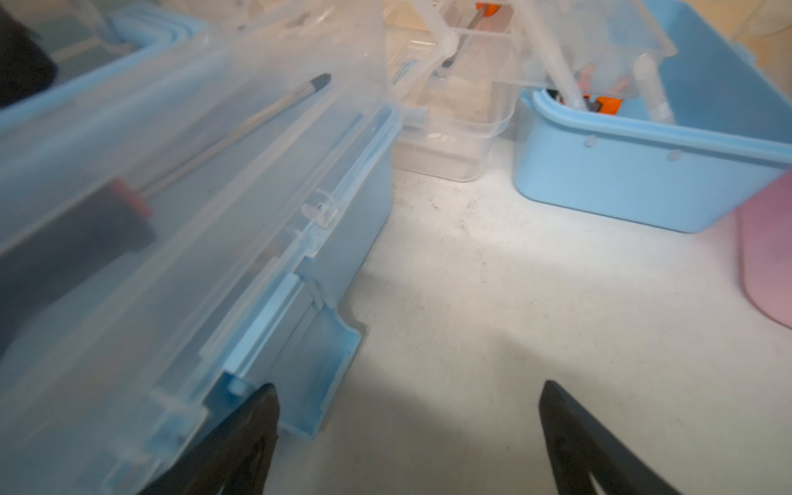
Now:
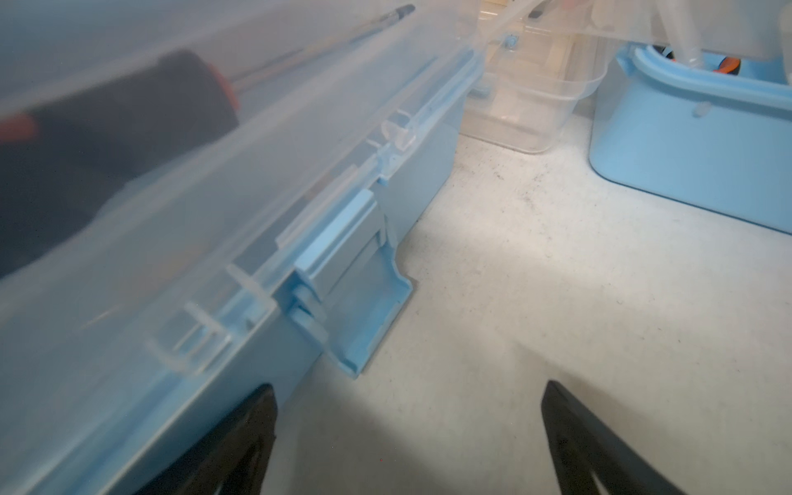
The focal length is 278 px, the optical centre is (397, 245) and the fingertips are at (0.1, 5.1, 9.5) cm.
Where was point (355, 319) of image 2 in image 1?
[305, 383]
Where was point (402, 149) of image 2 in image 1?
[325, 225]
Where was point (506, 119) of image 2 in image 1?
[440, 150]
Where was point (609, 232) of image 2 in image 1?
[534, 250]
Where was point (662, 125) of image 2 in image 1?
[564, 154]
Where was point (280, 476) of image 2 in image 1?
out of view
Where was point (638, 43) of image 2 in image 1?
[535, 87]
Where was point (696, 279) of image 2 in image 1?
[607, 283]
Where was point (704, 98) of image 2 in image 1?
[590, 133]
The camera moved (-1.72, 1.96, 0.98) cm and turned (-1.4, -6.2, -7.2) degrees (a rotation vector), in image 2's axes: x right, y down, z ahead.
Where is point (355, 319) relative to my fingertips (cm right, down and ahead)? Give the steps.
Same point in image 1: (305, 383)
Lens distortion: small, but non-square pixels can throw off triangulation
Depth by eye ≈ 12.8 cm
Right of the camera ≈ -1.9 cm
Down from the camera ≈ 3.2 cm
Offset = (right, down, depth) - fingertips = (-1.9, 3.2, 12.8) - (0.1, 5.1, 9.5) = (-2.0, -1.9, 3.3) cm
Between the fingers? no
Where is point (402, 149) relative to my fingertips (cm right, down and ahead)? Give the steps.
Same point in image 1: (325, 225)
Lens distortion: small, but non-square pixels can throw off triangulation
Depth by eye ≈ 10.1 cm
Right of the camera ≈ 0.2 cm
Down from the camera ≈ -3.2 cm
Offset = (right, down, depth) - fingertips = (0.2, -3.2, 10.1) - (0.1, 5.1, 9.5) = (0.1, -8.3, 0.6) cm
Between the fingers? no
